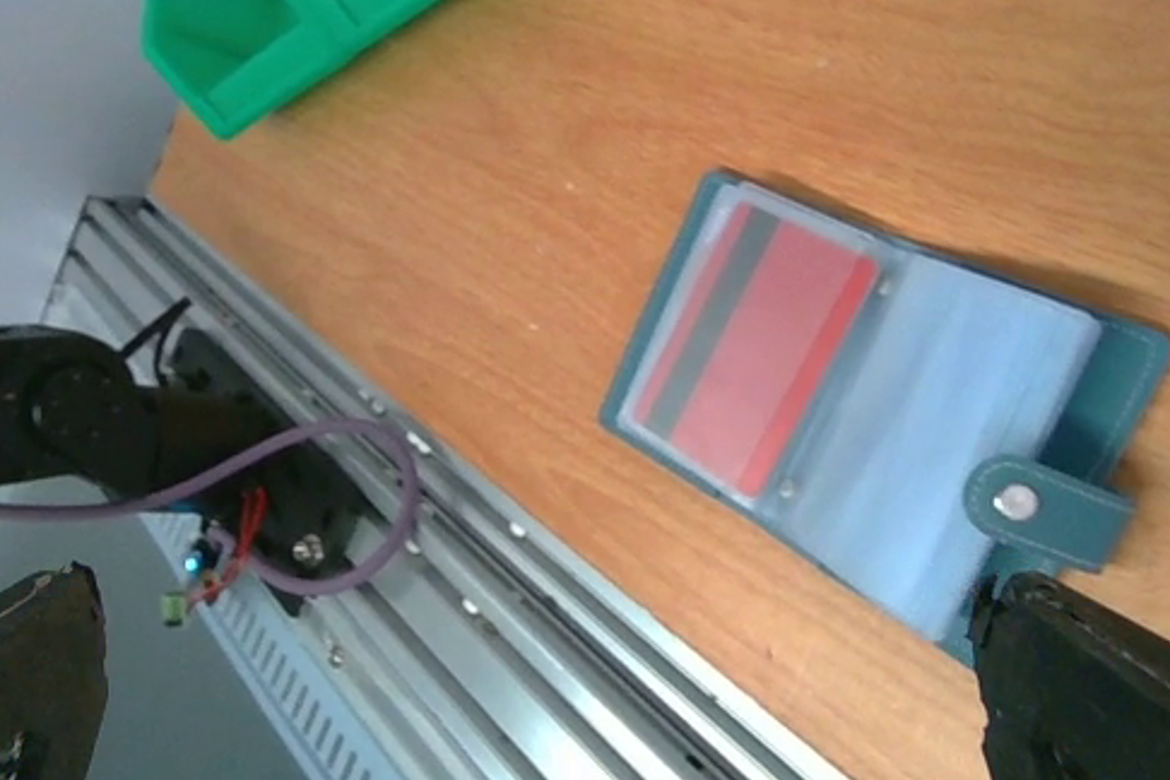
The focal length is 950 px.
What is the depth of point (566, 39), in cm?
41.4
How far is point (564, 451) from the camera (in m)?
0.37
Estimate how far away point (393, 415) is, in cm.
44.5
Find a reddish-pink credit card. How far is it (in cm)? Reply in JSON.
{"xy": [773, 299], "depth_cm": 31.0}
